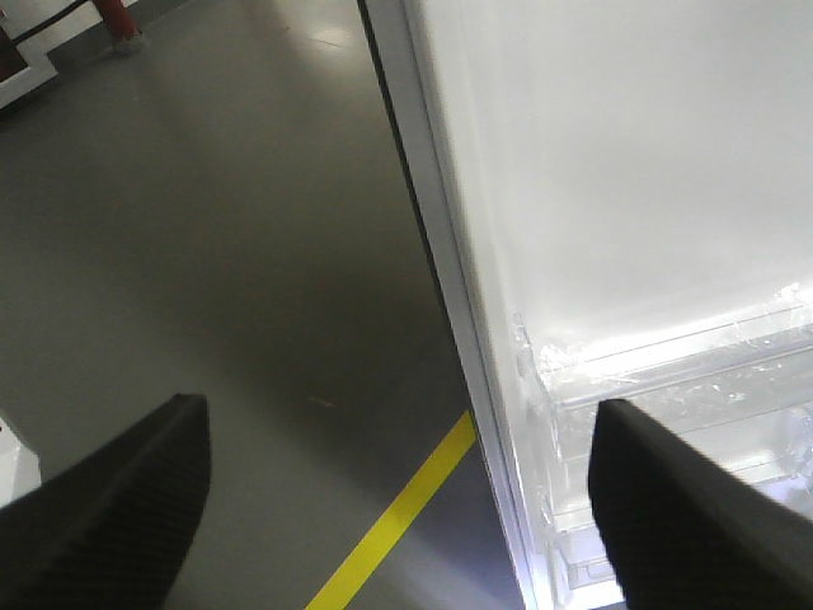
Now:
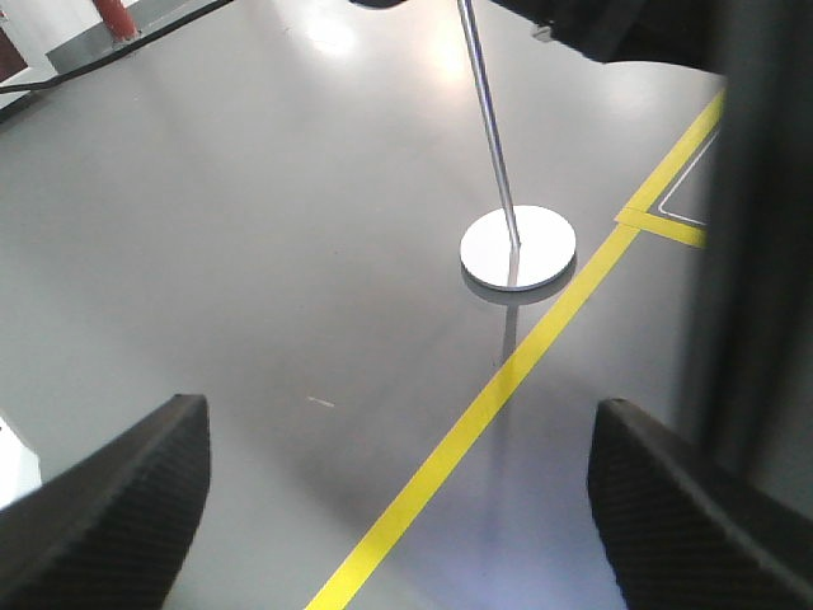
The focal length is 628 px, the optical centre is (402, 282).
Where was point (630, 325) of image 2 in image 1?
hidden
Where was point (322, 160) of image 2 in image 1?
[321, 160]
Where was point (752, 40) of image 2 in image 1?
moved
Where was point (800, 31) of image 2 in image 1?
moved
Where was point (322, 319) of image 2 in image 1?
[321, 319]
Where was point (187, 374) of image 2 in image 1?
[188, 374]
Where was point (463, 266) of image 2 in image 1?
hidden
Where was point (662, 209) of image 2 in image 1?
hidden
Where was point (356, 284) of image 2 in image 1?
[355, 284]
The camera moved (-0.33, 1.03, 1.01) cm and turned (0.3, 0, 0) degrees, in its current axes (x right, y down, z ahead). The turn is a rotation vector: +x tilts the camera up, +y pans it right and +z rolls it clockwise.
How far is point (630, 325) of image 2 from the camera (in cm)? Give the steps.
Match in image 1: hidden, so can't triangulate
Estimated depth ≈ 132.0 cm
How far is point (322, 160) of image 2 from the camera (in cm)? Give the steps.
Match in image 1: (321, 160)
Lens distortion: small
With the camera's turn undone = (321, 160) rotated by (-0.3, 0, 0) degrees = (321, 163)
Disparity in y = 163 - 160 = 3 px, too small to triangulate
Estimated depth ≈ 204.4 cm
